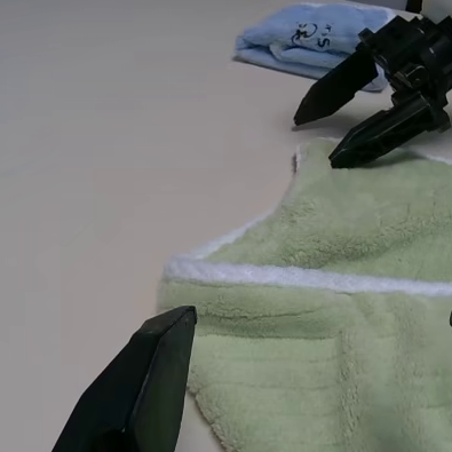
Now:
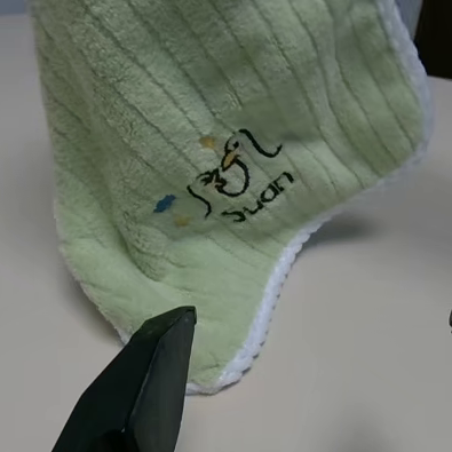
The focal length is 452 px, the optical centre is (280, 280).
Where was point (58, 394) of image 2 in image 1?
[109, 246]
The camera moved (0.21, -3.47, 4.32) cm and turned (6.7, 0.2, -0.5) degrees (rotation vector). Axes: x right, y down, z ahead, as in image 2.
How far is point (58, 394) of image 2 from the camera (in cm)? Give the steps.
Same point in image 1: (109, 246)
Lens distortion: small
With the camera's turn undone = (109, 246) rotated by (-6.7, -0.2, 0.5) degrees = (108, 297)
Disparity in y = 297 - 394 = -97 px
Pixels from centre = 297 - 280 = 17 px
Depth = (focal length · move down - pixels from centre · move ahead) / disparity = (452 · (-3.47) - 17 · 4.32) / (-97) = (-1568.44 - 73.44) / (-97) = -1641.88 / (-97) = 16.9 cm
